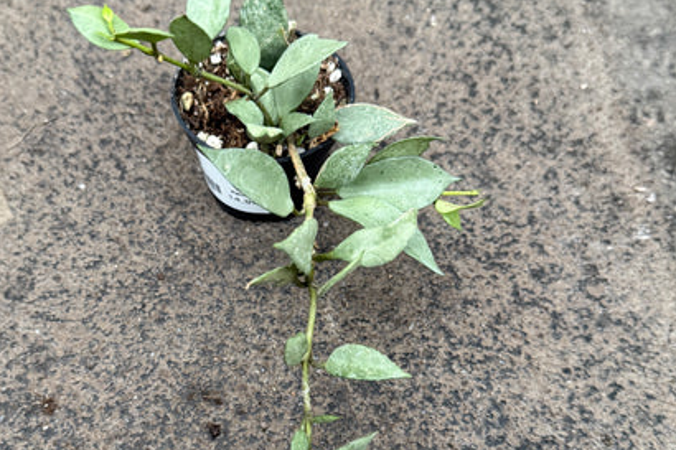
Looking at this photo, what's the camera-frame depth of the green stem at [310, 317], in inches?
18.2 inches or so.
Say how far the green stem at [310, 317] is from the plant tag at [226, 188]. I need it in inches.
My estimate is 4.6 inches.
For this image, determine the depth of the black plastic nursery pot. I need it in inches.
Around 21.2 inches.
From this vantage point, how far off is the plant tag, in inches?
I'd say 21.2 inches.
